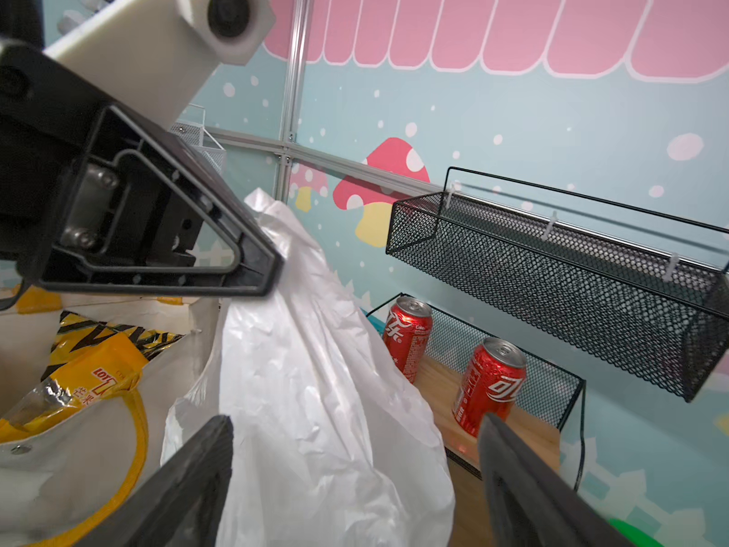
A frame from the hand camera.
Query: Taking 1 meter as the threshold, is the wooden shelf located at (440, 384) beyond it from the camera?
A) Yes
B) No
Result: B
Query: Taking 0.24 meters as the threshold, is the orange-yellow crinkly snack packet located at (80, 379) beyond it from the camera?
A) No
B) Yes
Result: B
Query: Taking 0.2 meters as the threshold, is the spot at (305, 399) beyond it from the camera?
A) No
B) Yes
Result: A
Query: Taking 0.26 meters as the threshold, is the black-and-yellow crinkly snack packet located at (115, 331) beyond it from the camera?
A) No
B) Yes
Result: B
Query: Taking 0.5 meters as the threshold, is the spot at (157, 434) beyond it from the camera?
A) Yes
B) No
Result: B
